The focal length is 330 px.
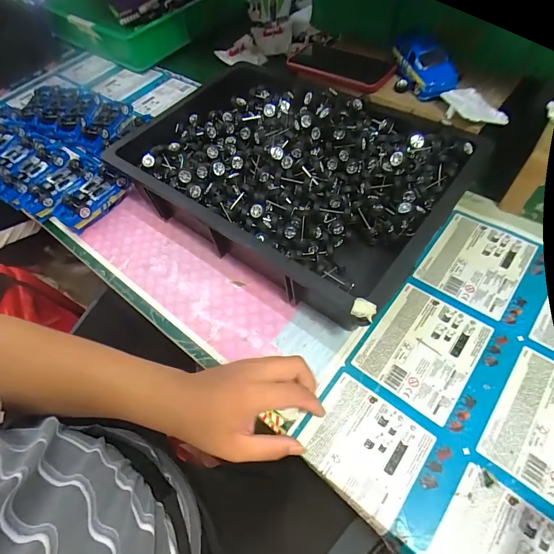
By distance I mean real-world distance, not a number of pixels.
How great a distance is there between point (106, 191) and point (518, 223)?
63.5 cm

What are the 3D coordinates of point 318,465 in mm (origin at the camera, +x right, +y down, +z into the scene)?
(41, 187, 332)

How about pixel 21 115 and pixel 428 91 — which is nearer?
pixel 428 91

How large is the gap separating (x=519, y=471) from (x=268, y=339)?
279 millimetres

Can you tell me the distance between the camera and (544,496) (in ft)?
1.012

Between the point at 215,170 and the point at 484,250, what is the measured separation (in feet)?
1.266

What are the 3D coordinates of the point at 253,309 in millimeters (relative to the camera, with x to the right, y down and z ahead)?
(-30, 42, 432)

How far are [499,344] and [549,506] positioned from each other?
0.515 feet

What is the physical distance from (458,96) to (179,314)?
1.678ft

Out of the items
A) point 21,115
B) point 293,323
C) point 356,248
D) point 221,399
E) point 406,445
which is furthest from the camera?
point 21,115

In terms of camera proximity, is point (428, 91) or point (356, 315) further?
point (428, 91)

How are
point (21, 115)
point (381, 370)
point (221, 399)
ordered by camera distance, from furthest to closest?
point (21, 115)
point (381, 370)
point (221, 399)

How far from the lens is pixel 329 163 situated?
47.2cm

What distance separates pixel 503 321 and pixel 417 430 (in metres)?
0.178

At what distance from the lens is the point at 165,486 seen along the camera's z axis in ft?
1.132

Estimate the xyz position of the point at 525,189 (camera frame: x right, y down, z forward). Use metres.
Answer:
(0.355, -0.125, 0.478)

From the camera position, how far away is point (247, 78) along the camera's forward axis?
63.3cm

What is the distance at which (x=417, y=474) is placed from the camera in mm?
322

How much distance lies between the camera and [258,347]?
1.335ft

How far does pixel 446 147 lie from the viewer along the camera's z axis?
0.464m

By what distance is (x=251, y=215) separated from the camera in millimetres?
427

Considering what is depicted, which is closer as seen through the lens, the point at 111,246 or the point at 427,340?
the point at 427,340

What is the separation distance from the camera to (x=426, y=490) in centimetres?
31.5
